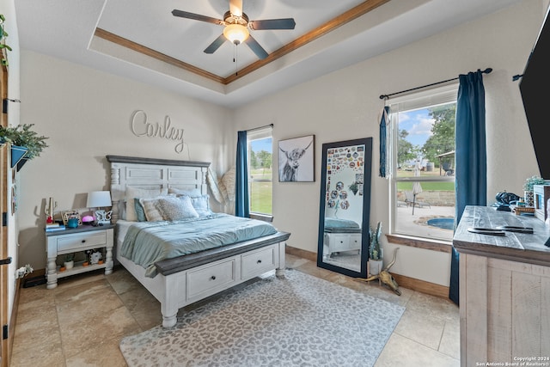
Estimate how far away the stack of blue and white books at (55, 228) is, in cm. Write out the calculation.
Endpoints: (45, 228), (65, 225)
Real size ≈ 24.4 cm
Size in the image = √((65 - 45)² + (228 - 225)²) = 20 px
Focal length ≈ 230 px
Distance from the camera = focal length × real size / size in the image = 230 × 24.4 / 20 = 280.6 cm
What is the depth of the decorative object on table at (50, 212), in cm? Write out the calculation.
Endpoints: (50, 196), (49, 224)
Real size ≈ 34.8 cm
Size in the image = √((50 - 49)² + (224 - 196)²) = 28 px
Distance from the camera = focal length × real size / size in the image = 230 × 34.8 / 28 = 285.9 cm
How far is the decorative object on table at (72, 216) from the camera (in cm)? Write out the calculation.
Endpoints: (61, 218), (81, 218)
Real size ≈ 25.9 cm
Size in the image = 81 - 61 = 20 px
Distance from the camera = focal length × real size / size in the image = 230 × 25.9 / 20 = 297.9 cm
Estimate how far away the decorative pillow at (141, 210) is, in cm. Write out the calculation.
Endpoints: (138, 198), (142, 221)
Real size ≈ 33.0 cm
Size in the image = √((142 - 138)² + (221 - 198)²) = 23 px
Distance from the camera = focal length × real size / size in the image = 230 × 33.0 / 23 = 330.0 cm
